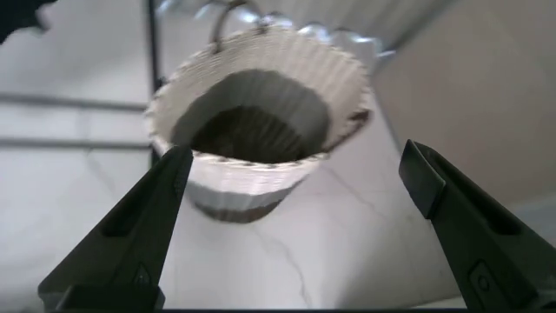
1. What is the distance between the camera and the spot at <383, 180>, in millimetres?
1144
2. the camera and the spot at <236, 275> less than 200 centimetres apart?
Yes
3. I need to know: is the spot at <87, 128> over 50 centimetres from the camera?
Yes
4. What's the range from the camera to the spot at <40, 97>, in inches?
32.5
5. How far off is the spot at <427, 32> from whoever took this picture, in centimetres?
116.4
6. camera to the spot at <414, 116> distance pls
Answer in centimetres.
119.4
